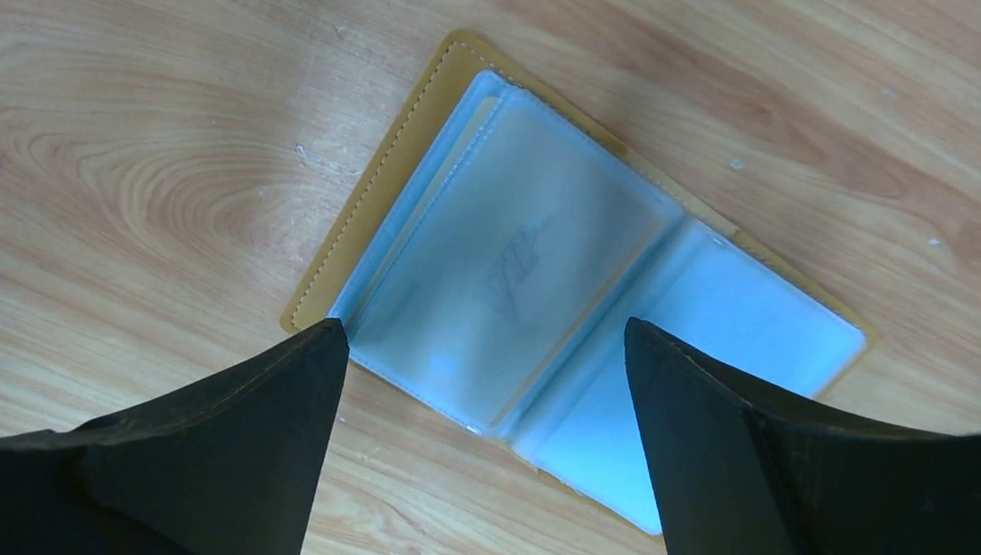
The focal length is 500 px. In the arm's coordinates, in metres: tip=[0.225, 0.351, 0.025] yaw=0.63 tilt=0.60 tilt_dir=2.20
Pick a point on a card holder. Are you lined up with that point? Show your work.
Card holder: pixel (544, 278)
Where the gripper would land if lowered vertically: (466, 329)
Error right in the image: about 0.024 m
Error up in the image: about 0.017 m
Image right, in the arm's axes = (cos(yaw), sin(yaw)) = (cos(0.63), sin(0.63)) = (0.808, 0.589)
Image up, in the arm's axes = (-sin(yaw), cos(yaw)) = (-0.589, 0.808)
Move = error right * image right + error up * image up = 0.024 * (0.808, 0.589) + 0.017 * (-0.589, 0.808) = (0.009, 0.028) m
Target = tip + move = (0.225, 0.351) + (0.009, 0.028) = (0.234, 0.379) m
Distance to move = sqrt(0.009^2 + 0.028^2) = 0.029 m
Lined up (within 0.02 m)? 0.029 >= 0.02, so no
